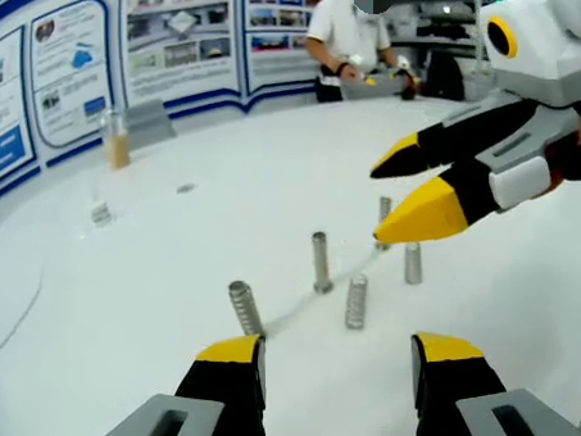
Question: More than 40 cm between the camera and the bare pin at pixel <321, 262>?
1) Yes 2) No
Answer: 2

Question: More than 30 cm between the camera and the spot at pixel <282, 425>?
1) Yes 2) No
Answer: 2

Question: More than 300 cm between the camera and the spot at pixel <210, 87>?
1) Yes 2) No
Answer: 2

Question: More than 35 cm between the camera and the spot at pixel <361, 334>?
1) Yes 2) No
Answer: 2

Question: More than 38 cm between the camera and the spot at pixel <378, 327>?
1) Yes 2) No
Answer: 2

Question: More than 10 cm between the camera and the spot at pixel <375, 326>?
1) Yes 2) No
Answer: 1

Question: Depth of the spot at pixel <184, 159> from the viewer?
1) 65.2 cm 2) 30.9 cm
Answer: 1

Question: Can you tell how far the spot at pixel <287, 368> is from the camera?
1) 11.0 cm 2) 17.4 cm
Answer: 2

